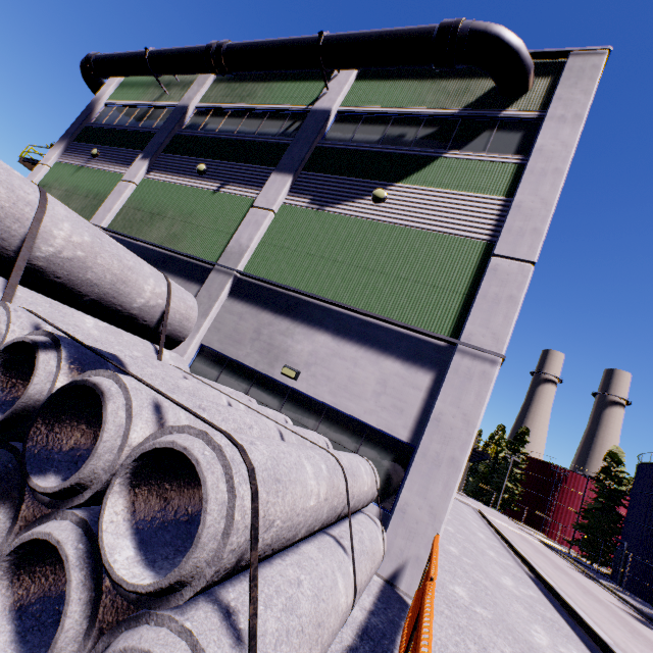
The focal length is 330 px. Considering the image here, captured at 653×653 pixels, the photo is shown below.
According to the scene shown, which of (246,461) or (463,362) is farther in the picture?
(463,362)

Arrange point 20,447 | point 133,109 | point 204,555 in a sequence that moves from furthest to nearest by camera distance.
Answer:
point 133,109 → point 20,447 → point 204,555

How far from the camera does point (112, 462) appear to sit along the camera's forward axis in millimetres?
2414

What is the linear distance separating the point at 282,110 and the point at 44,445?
1486cm

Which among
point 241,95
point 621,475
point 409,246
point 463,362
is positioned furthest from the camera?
point 621,475

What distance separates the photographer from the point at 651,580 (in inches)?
1129

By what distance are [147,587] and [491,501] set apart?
235 ft

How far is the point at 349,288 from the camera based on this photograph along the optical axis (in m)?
9.30

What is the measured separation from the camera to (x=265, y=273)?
10461 mm

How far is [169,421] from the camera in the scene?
2875mm

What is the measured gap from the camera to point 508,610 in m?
9.05

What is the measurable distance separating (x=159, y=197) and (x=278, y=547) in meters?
14.9

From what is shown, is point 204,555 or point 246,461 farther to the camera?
point 246,461

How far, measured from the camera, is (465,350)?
7473mm

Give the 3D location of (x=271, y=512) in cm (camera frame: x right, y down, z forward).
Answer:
(-41, 139, 243)

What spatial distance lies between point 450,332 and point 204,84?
1708cm

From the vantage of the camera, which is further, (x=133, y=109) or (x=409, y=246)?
(x=133, y=109)

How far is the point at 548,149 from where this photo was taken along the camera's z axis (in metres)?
8.81

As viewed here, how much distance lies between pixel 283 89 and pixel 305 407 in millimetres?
13713

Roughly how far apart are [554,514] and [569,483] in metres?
6.15

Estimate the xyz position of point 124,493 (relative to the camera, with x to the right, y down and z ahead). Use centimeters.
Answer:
(-142, 117, 229)

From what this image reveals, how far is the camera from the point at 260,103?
14.3 meters

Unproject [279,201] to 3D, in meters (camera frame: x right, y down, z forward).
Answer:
(-1.64, -4.33, 11.31)
